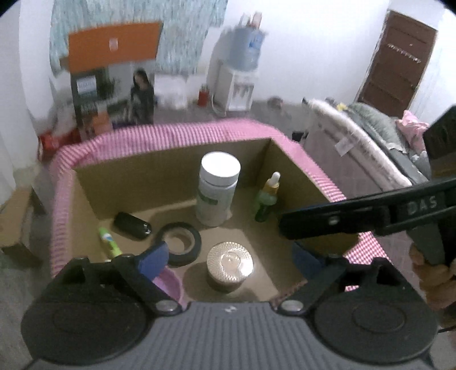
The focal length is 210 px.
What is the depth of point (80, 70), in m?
0.660
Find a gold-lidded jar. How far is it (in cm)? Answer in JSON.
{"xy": [230, 262], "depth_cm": 24.9}
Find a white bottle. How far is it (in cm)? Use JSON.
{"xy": [221, 168], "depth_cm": 26.5}
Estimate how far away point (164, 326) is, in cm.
5.0
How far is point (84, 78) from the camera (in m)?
0.703
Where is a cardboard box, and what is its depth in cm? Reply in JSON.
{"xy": [154, 185], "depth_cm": 30.0}
